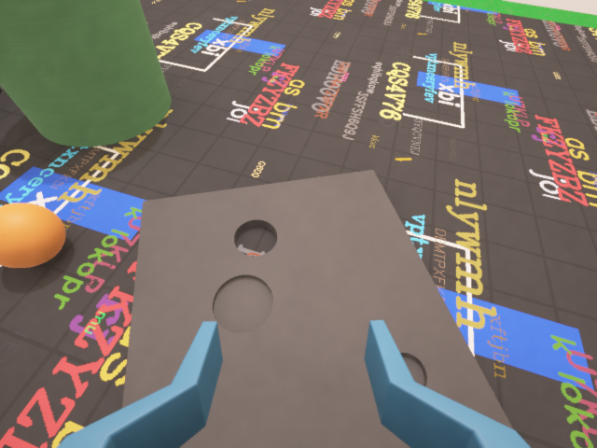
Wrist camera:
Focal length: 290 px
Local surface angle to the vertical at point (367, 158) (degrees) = 90
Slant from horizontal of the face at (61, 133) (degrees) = 89
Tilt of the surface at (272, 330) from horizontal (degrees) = 0
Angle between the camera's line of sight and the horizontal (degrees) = 54
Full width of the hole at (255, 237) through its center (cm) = 3.2
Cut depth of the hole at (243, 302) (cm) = 0.4
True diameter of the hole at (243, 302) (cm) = 3.8
